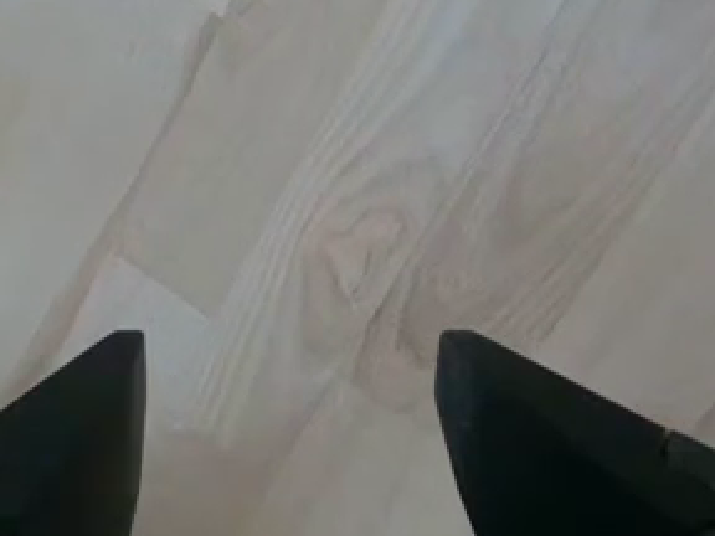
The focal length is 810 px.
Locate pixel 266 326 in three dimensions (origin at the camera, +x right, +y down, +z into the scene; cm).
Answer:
(-3.2, 2.0, 27.6)

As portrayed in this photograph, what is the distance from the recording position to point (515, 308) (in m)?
0.257

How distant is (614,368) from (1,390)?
22.2 cm

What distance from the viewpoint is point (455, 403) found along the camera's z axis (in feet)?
0.335

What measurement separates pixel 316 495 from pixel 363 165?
0.113 m

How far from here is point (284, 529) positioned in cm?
28.3

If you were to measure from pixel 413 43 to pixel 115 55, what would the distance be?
0.347ft

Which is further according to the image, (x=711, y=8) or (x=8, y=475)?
(x=711, y=8)

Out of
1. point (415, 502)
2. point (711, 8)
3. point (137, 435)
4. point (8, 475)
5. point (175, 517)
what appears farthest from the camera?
point (175, 517)

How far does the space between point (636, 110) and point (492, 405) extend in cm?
17.5

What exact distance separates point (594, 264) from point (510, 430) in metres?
0.172

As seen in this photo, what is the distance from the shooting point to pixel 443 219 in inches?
10.17

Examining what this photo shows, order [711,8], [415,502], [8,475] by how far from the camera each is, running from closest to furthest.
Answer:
1. [8,475]
2. [711,8]
3. [415,502]

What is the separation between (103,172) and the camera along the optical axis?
0.283 m

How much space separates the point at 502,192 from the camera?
0.831ft

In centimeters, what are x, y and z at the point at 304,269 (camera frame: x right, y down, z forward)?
(-1.9, 0.0, 27.0)

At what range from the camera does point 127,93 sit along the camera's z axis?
277 mm

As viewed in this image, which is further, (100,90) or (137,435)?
(100,90)

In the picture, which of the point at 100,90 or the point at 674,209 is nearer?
the point at 674,209

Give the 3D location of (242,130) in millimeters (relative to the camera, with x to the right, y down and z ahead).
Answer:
(-40, -47, 269)

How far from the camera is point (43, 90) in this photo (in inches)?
11.18

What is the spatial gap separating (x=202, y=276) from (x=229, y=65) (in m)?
0.074

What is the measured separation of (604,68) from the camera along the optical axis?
0.243 meters
